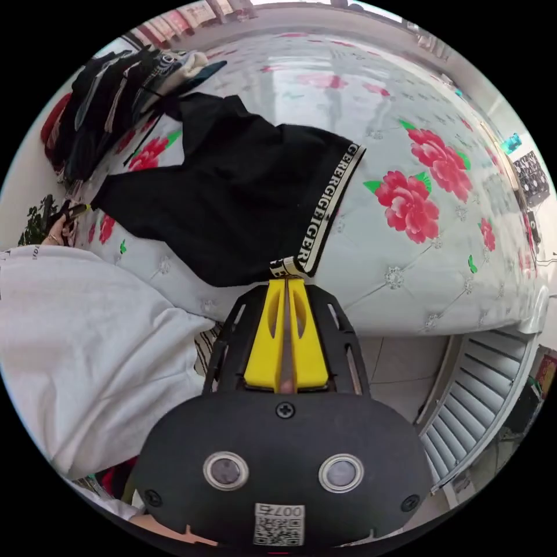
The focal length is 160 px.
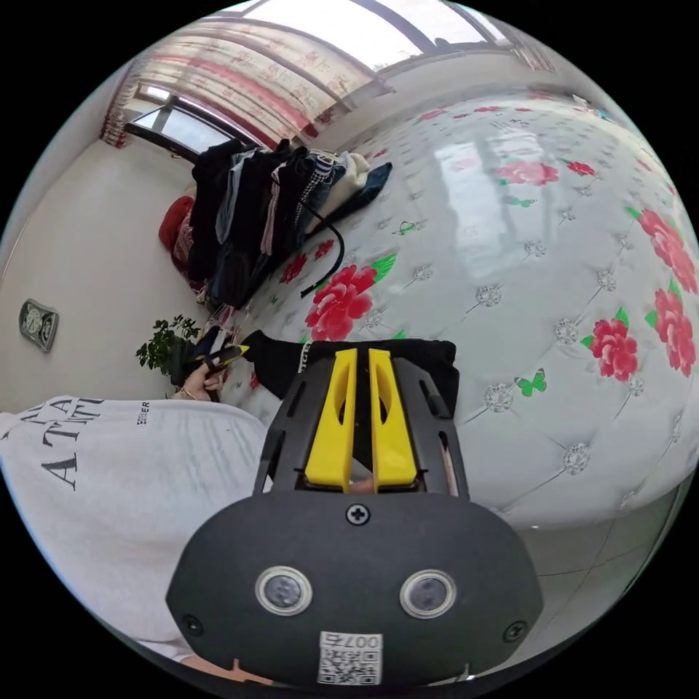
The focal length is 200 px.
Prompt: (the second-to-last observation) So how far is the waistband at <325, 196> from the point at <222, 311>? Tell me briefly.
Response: From the waistband at <325, 196> to the point at <222, 311> it is 0.255 metres.

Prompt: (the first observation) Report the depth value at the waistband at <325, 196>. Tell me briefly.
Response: The distance between the lens and the waistband at <325, 196> is 0.229 metres.

